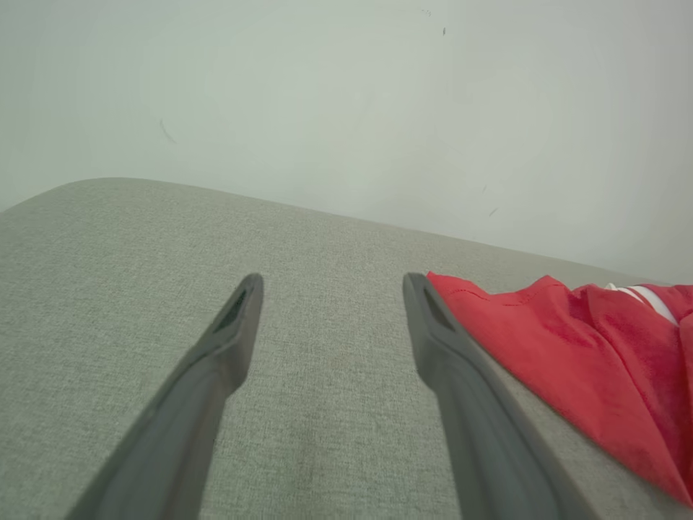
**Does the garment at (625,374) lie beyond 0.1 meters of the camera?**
yes

